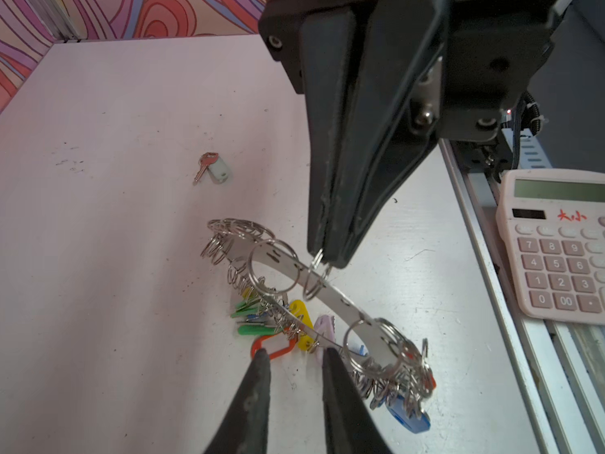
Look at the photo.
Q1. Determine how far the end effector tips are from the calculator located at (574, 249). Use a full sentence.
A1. The distance separating the calculator located at (574, 249) from the fingertips is 34.0 centimetres.

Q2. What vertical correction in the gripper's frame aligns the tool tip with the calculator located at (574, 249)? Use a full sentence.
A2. The up/down offset of the calculator located at (574, 249) from the tool axis, in the gripper's own frame, is 7.3 centimetres down.

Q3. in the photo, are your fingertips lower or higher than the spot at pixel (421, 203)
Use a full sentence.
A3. The fingertips are lower in the photo.

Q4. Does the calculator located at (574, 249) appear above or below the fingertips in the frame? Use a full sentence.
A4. The calculator located at (574, 249) appears above the fingertips in the frame.

